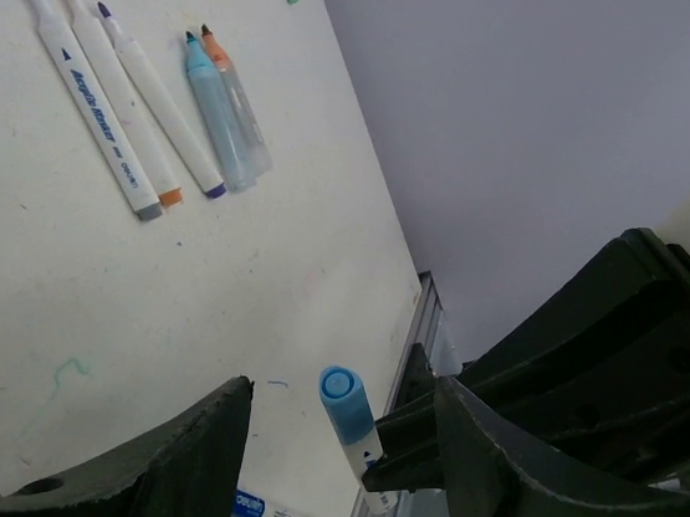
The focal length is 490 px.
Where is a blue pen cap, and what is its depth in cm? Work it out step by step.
Pixel: (343, 397)
Endpoints: (327, 411), (366, 394)
Apparent size = √((366 - 327)² + (411 - 394)²) = 43 px
Actual size ≈ 1.2 cm
Distance = focal length · actual size / apparent size = 490 · 1.2 / 43 = 13.7 cm
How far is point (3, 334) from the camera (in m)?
0.171
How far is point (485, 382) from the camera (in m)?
0.173
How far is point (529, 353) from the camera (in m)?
0.170
